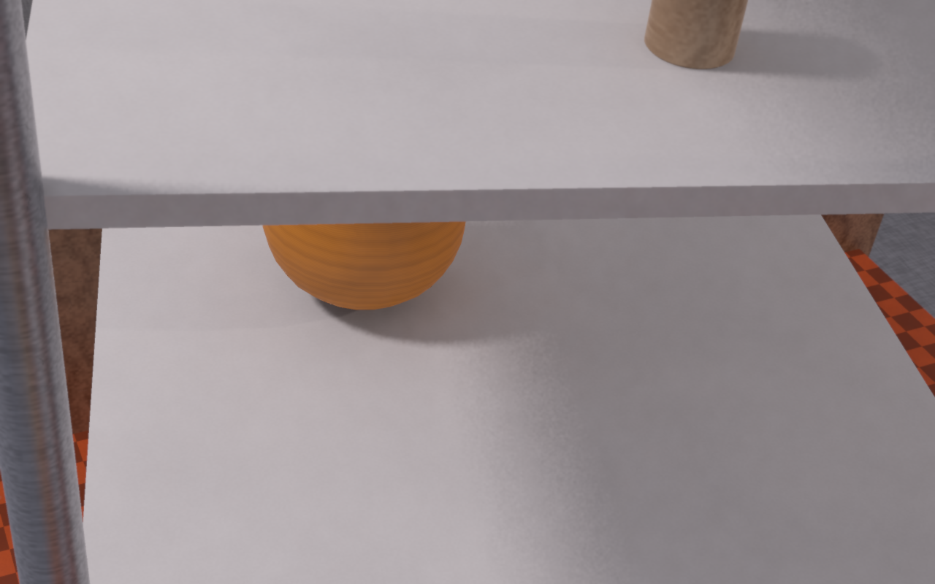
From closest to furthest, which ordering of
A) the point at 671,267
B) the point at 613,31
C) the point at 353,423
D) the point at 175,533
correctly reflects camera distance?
the point at 613,31 → the point at 175,533 → the point at 353,423 → the point at 671,267

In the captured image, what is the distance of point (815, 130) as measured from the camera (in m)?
0.25

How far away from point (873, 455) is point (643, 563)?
0.274ft

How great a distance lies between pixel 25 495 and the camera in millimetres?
245

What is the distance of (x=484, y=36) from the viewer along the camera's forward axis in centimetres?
26.9

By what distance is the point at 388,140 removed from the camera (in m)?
0.24

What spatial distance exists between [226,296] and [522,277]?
9.3 centimetres

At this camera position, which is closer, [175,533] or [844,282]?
[175,533]

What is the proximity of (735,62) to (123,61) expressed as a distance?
0.12 m

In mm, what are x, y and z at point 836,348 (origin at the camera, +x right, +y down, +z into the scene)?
(114, 18, 417)

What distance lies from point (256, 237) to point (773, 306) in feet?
0.55

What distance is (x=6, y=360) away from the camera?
0.738 feet

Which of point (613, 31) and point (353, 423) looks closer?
point (613, 31)

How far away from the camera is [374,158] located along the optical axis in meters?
0.23

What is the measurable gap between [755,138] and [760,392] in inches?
6.41

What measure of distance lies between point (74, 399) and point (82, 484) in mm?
46

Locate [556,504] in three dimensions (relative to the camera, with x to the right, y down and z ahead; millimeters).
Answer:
(24, 56, 355)

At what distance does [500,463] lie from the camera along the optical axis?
364 millimetres

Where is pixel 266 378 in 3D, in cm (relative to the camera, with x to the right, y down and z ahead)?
(-5.7, 2.4, 38.1)

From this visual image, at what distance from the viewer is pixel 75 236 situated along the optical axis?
25.78 inches

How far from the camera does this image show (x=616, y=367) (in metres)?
0.40

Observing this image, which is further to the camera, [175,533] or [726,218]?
[726,218]

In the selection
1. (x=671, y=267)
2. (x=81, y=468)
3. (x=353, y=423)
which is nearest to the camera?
(x=353, y=423)
